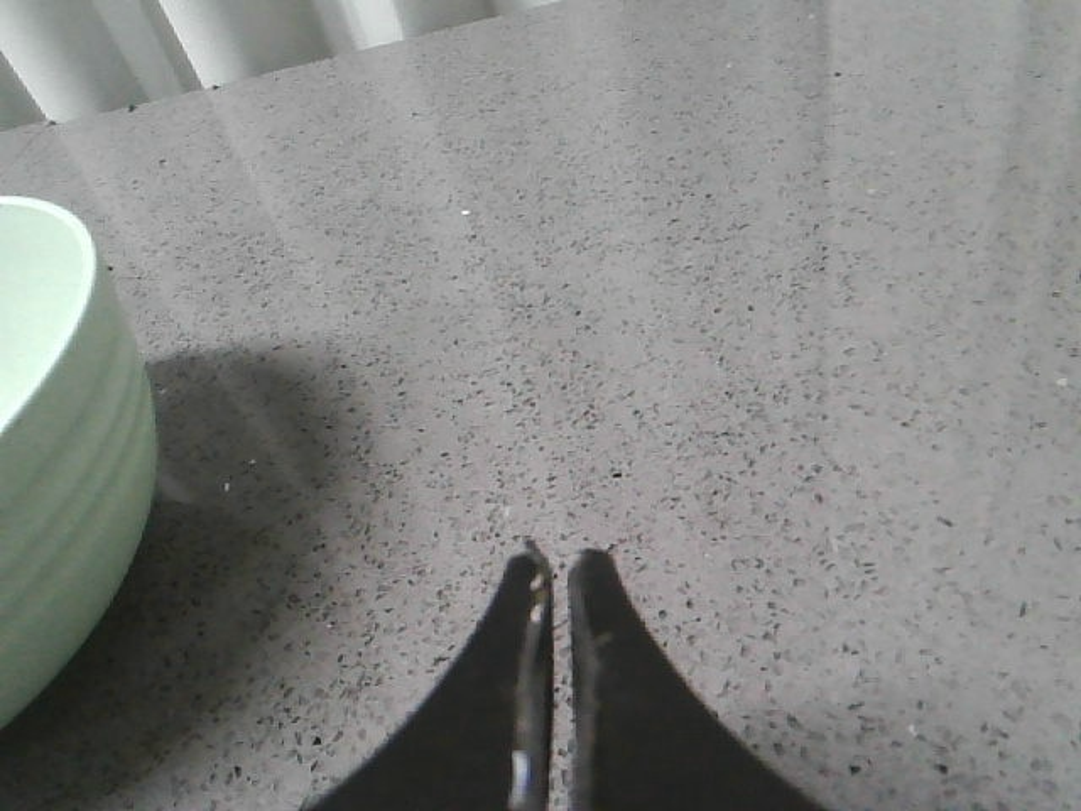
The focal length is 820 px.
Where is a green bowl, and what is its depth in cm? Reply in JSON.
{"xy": [76, 413], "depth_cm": 18.8}
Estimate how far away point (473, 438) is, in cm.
27.7
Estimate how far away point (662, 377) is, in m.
0.278
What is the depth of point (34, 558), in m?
0.183
